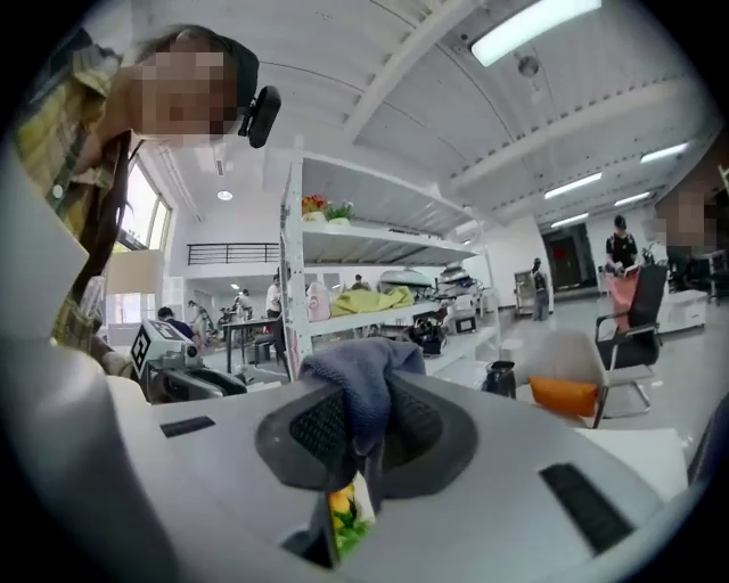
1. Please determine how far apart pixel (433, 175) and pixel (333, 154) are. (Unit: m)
approximately 1.64 metres
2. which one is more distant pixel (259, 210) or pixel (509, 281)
pixel (259, 210)
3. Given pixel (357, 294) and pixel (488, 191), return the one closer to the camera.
pixel (357, 294)
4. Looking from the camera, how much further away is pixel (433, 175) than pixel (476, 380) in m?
approximately 0.93 metres
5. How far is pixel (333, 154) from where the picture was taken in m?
approximately 1.44 metres
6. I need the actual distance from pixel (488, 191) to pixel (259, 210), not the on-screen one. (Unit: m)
approximately 7.33 metres
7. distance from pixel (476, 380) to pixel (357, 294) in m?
approximately 1.44 metres
